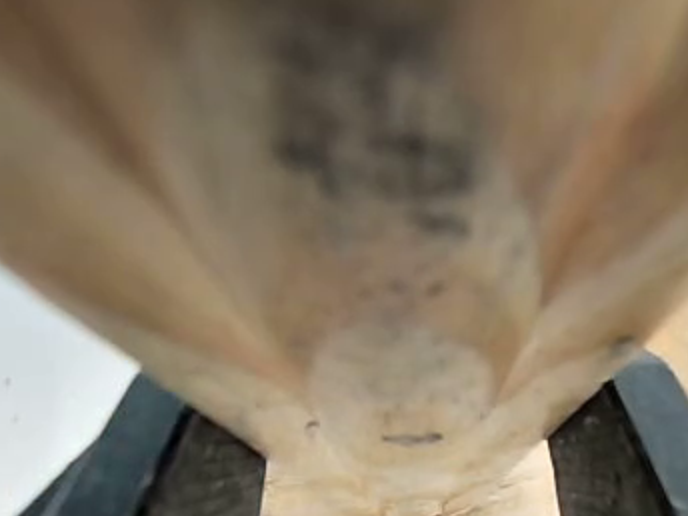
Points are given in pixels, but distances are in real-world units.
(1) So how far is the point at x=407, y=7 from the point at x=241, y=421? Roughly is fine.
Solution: 0.05 meters
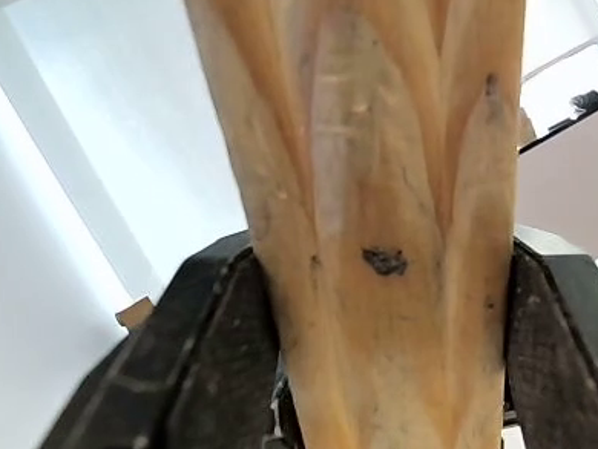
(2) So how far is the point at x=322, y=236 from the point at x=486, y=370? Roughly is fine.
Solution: 0.04 meters
